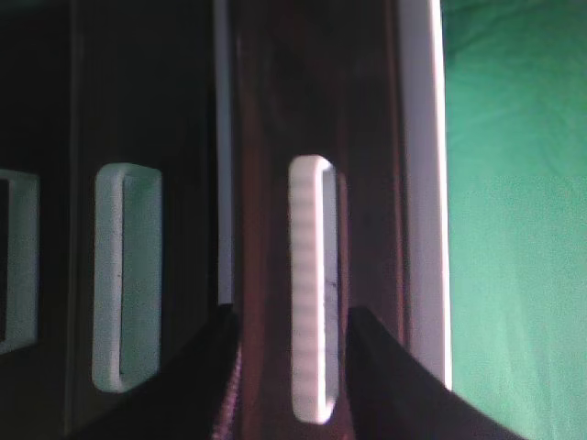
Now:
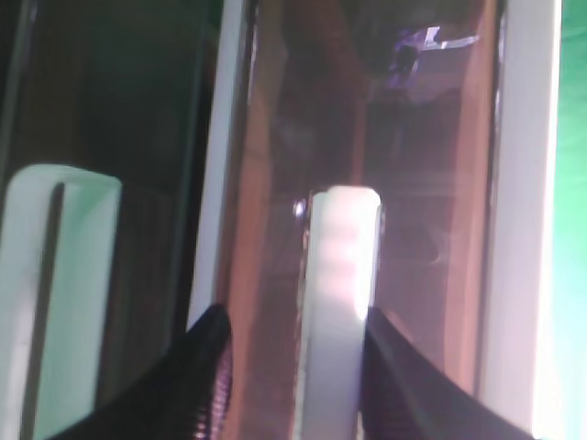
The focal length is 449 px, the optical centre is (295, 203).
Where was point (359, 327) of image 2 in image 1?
moved
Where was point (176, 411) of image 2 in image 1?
on the gripper
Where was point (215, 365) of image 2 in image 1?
on the gripper
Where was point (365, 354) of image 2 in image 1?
on the gripper
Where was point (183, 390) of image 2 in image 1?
on the gripper
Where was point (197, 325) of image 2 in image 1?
on the gripper
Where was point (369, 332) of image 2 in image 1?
on the gripper
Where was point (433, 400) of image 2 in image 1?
on the gripper
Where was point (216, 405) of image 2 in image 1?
on the gripper
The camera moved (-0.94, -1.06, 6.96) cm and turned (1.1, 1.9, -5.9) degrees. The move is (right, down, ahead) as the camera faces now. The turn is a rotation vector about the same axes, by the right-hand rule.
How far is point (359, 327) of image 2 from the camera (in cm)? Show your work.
In image 1: it moved, so can't triangulate
Estimated depth ≈ 10.1 cm
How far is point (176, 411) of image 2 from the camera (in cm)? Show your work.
In image 1: it moves with the camera, so can't triangulate
Estimated depth ≈ 7.0 cm
